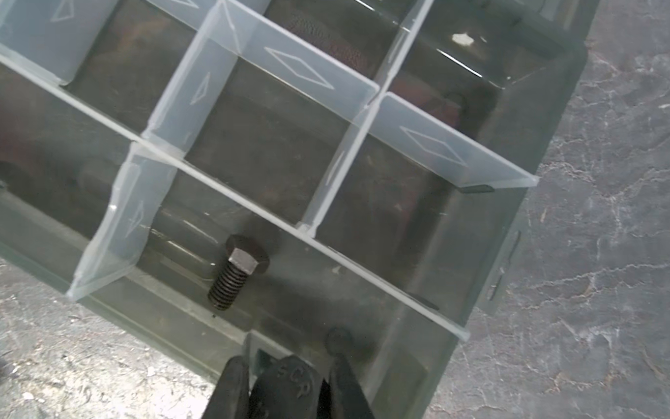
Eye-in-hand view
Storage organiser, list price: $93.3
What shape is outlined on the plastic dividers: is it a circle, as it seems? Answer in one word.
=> Diamond
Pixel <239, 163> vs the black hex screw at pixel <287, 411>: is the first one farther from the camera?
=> yep
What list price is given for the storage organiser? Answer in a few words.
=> $93.3
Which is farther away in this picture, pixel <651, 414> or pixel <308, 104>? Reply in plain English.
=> In this photo, of pixel <651, 414> and pixel <308, 104>, the more distant one is pixel <651, 414>.
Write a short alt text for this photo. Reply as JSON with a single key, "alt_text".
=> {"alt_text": "A dark gripper above a clear plastic box with dividers, holding a hex-head bolt, on a grey cracked-looking surface"}
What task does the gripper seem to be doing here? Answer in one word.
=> Sorting
